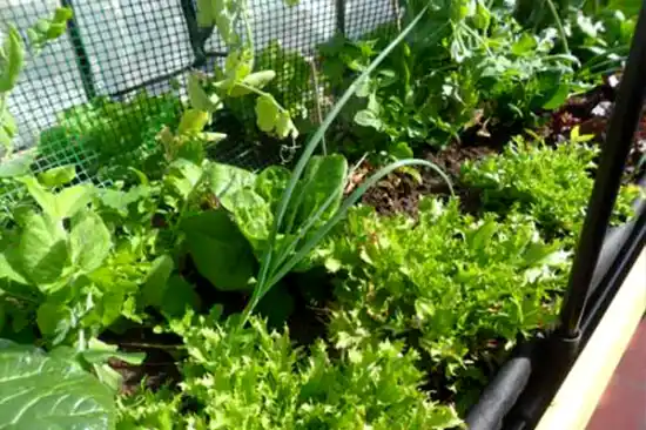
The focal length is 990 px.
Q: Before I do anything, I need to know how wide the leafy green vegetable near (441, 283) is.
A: 22.1 centimeters
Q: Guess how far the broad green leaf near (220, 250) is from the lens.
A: 99.0 centimeters
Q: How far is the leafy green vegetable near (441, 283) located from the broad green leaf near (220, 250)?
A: 22.2 centimeters
